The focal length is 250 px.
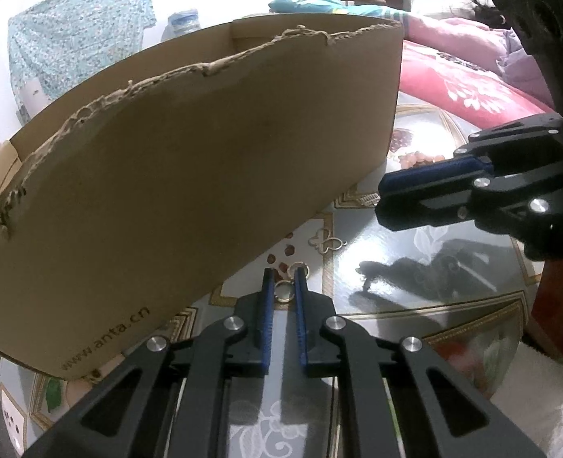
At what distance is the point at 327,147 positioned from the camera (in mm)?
127

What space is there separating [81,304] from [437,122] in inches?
12.17

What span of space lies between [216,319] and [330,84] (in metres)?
0.13

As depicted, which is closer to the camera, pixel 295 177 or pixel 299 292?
pixel 299 292

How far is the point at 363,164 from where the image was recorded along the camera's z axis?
0.17 meters

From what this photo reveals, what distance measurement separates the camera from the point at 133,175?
67mm

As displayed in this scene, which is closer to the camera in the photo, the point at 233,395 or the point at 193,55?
the point at 233,395

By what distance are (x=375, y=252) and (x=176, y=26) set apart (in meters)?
2.15

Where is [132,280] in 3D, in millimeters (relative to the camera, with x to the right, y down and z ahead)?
(-64, 22, 91)

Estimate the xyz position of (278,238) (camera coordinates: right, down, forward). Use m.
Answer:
(-0.002, 0.006, 0.149)

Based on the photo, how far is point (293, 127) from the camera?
0.333 feet

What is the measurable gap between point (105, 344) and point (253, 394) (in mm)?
83

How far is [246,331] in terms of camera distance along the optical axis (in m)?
0.08

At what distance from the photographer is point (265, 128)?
0.09 m

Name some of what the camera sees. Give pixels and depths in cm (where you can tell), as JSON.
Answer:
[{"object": "person", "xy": [456, 2]}, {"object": "small gold ring", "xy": [284, 290]}, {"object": "open cardboard box", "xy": [202, 152], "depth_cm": 8.0}]

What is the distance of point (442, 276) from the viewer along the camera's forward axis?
12.2 centimetres

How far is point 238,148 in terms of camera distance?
9.0cm
